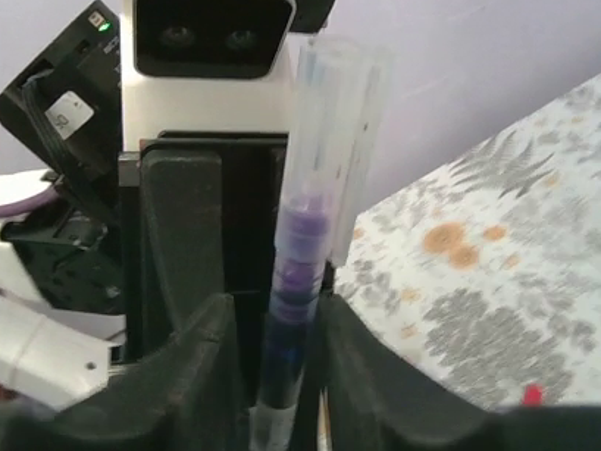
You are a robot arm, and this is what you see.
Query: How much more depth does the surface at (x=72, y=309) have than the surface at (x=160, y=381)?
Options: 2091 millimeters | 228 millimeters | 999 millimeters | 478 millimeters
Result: 228 millimeters
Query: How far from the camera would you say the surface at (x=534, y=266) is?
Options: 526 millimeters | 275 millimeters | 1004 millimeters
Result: 526 millimeters
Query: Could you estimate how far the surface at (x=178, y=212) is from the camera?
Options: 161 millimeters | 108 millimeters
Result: 161 millimeters
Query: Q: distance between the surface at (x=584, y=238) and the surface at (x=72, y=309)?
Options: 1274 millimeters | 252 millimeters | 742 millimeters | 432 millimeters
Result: 432 millimeters
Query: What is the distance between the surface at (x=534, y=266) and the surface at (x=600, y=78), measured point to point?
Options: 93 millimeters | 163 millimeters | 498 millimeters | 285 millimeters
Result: 285 millimeters
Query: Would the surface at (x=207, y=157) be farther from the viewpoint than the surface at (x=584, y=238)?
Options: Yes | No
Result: No
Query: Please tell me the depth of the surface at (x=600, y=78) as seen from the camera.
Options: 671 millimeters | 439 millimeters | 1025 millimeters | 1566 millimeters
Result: 671 millimeters
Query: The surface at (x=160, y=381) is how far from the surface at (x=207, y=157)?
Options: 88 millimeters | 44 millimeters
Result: 88 millimeters
